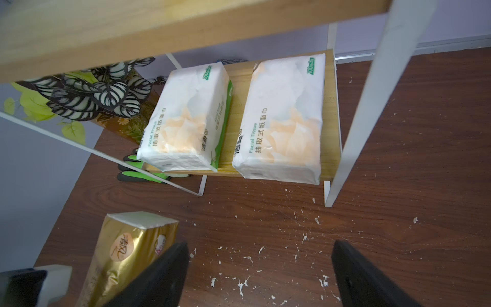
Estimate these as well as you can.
What's the remaining forward stroke to the white tissue box seen at x=278, y=142? Round it.

About 0.10 m

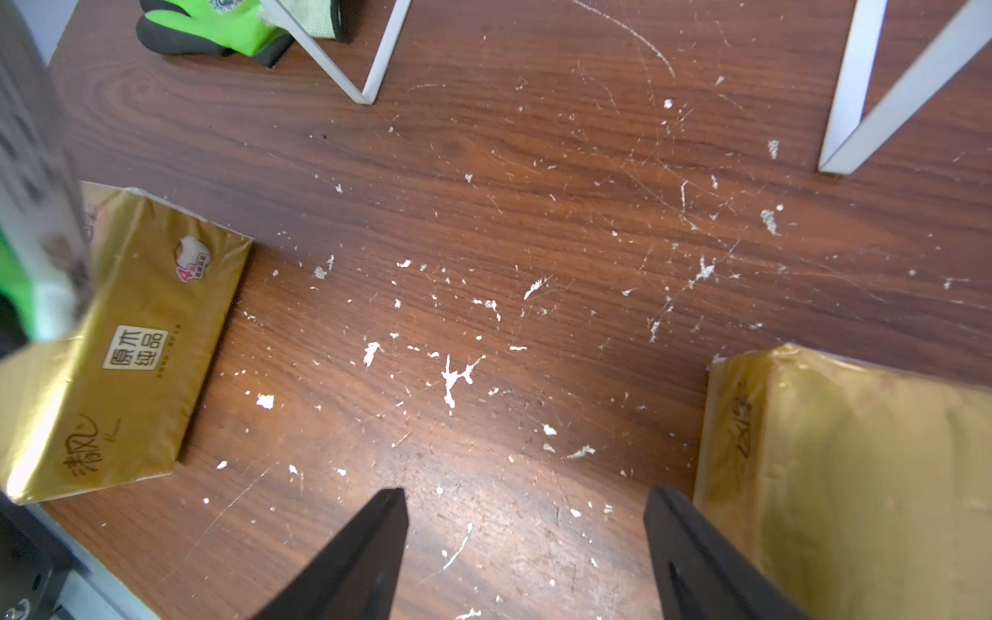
What's the remaining forward stroke to the gold tissue box seen at x=101, y=392? Round it.

About 0.09 m

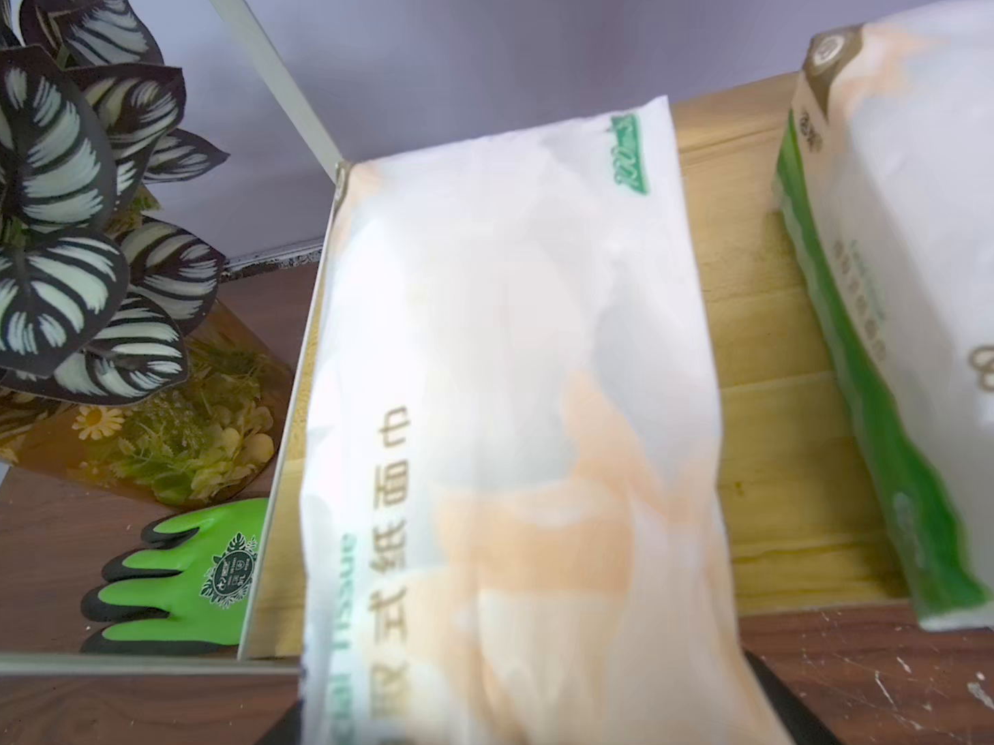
What's the remaining forward stroke to the green glove seen at x=175, y=594? Round it.

About 0.15 m

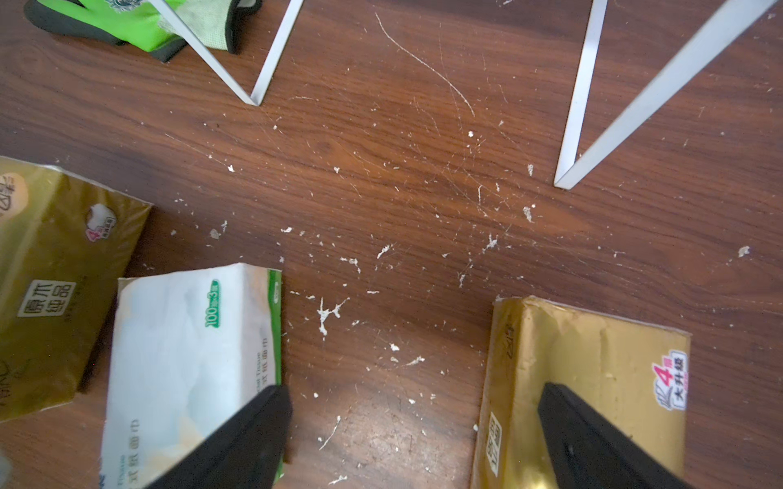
What's the remaining forward stroke to the white tissue box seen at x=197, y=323? Round it.

About 0.07 m

